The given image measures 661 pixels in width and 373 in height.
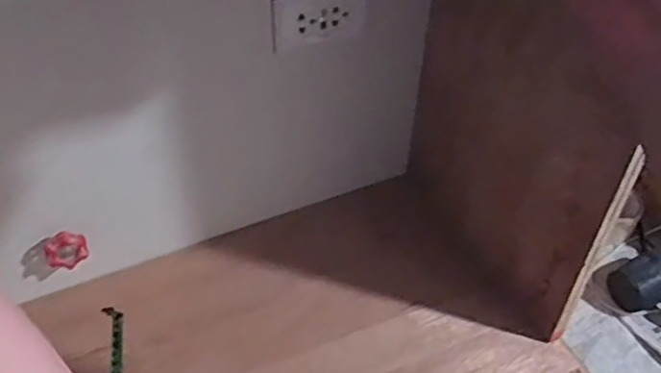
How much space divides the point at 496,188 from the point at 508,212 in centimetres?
3.4

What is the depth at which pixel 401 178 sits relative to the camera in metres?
1.031

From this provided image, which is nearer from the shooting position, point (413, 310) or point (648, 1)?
point (648, 1)

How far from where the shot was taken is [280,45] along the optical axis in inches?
29.57

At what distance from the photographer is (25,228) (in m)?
0.788

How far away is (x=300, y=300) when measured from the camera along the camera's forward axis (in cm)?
81.6

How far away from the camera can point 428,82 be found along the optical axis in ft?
2.940

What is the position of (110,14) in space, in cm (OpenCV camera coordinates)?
(-24.2, -18.9, 72.6)

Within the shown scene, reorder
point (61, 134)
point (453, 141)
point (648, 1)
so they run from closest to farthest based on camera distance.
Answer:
point (648, 1) < point (61, 134) < point (453, 141)

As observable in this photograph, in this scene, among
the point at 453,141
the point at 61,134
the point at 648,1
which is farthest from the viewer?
the point at 453,141

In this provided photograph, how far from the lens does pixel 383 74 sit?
0.860 meters

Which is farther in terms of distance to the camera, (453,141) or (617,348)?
(453,141)

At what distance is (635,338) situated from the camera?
802mm

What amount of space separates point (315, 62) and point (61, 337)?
17.38 inches

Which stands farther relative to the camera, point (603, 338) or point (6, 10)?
point (603, 338)

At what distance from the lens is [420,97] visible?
918 millimetres

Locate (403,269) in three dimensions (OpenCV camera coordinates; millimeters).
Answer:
(103, 118, 933)

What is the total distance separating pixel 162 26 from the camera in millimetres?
734

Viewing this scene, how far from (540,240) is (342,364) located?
26.7 cm

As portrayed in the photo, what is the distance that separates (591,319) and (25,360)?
0.730 meters

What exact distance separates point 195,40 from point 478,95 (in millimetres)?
348

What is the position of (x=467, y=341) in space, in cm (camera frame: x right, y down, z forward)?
(16.4, 18.5, 78.7)

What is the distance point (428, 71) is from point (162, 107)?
1.155ft
